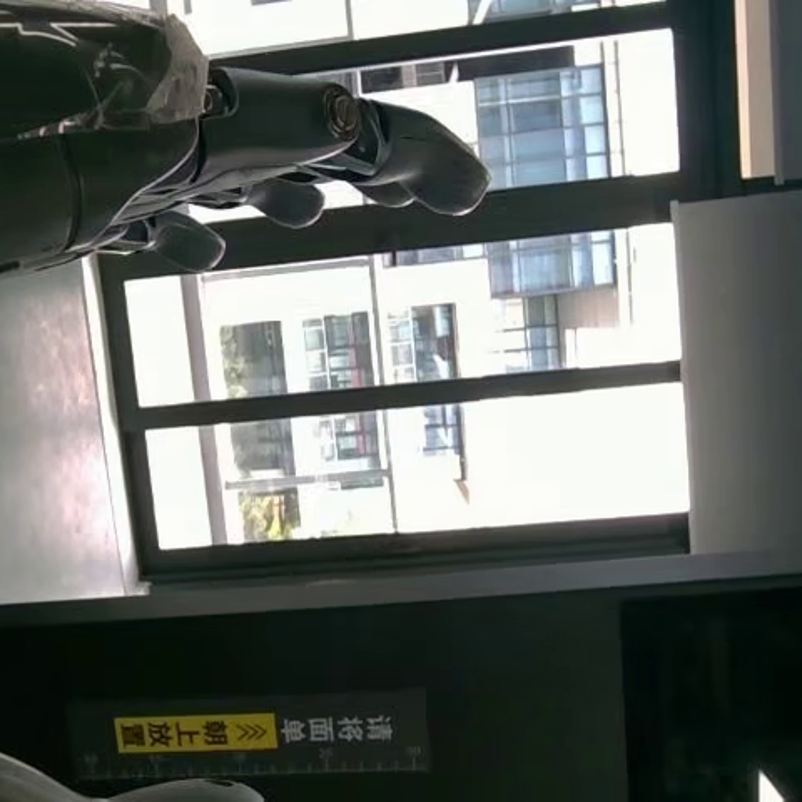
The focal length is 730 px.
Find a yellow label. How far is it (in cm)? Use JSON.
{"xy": [244, 730], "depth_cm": 34.9}
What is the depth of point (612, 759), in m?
0.329
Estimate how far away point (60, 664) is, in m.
0.357
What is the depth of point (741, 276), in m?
2.019
